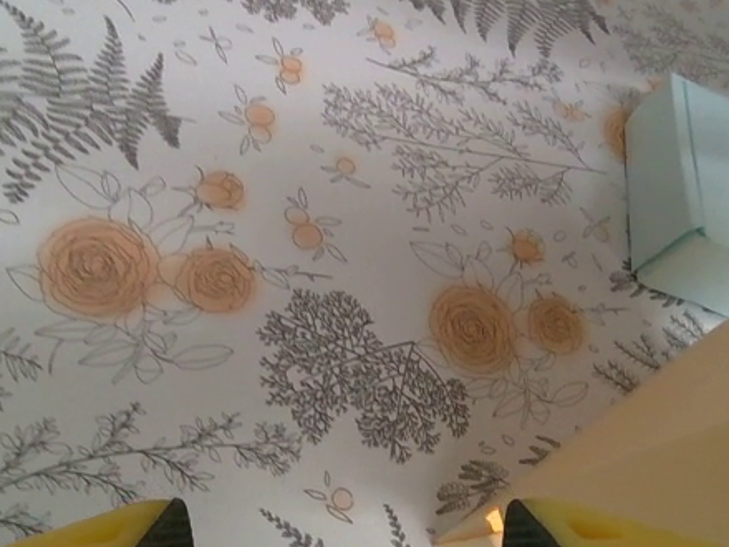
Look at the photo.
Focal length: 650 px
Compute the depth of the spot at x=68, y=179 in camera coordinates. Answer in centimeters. ~23 cm
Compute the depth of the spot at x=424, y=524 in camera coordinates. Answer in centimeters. ~22 cm
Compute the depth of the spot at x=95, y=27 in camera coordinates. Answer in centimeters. ~27 cm
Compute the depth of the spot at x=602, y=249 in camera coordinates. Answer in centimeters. ~32 cm
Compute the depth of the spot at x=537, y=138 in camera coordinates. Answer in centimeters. ~34 cm
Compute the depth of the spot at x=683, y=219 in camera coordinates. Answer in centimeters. ~29 cm
